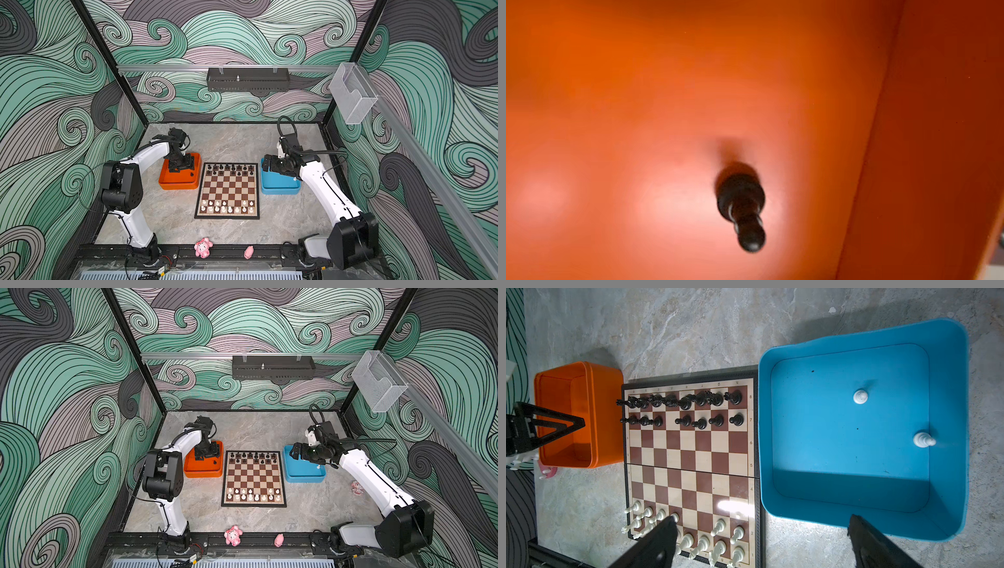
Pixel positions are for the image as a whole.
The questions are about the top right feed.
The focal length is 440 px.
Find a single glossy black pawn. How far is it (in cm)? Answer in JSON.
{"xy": [742, 207], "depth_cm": 13.4}
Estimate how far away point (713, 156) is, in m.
0.140
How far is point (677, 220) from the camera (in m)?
0.146
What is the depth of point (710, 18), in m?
0.126
